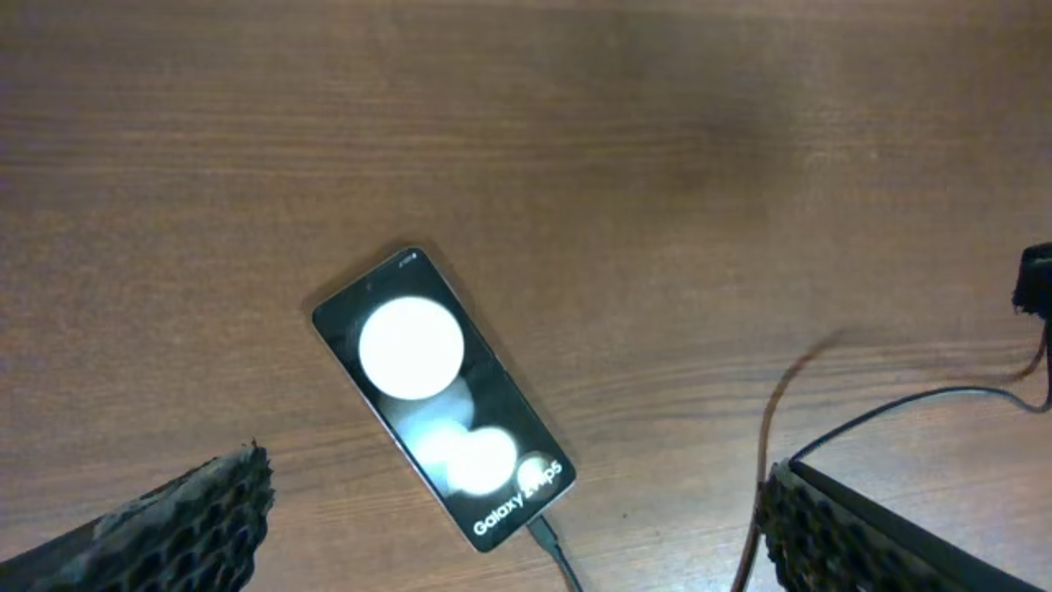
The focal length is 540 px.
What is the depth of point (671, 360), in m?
0.333
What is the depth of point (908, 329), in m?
0.376
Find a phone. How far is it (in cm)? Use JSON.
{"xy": [439, 395], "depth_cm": 29.3}
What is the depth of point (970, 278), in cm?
39.3
